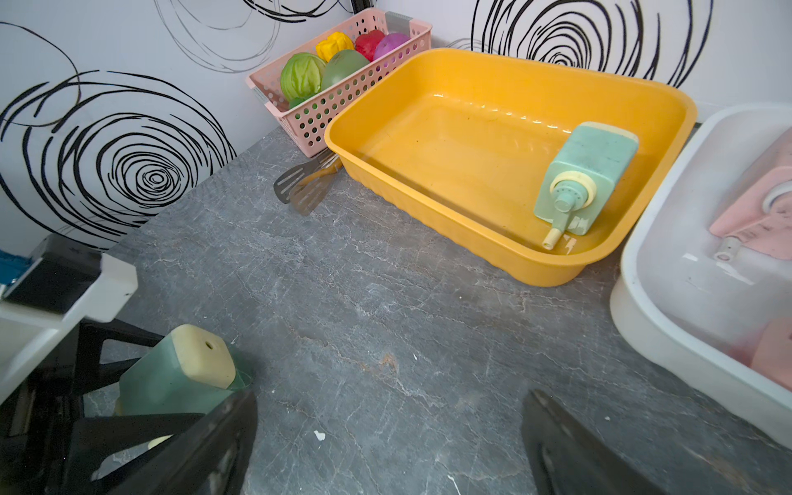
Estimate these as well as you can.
- What distance is the white storage box at (691, 306) from the robot's fingertips? Answer in a sentence.
- The Euclidean distance from the gripper fingertips to the white storage box at (691, 306) is 0.287 metres.
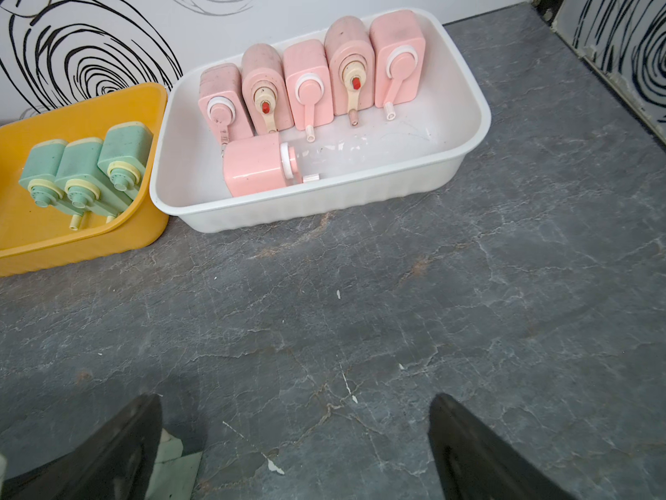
- What distance is the pink sharpener at (394, 32) from the robot's fingertips? Answer in a sentence.
- The Euclidean distance from the gripper fingertips to the pink sharpener at (394, 32) is 0.381 metres.
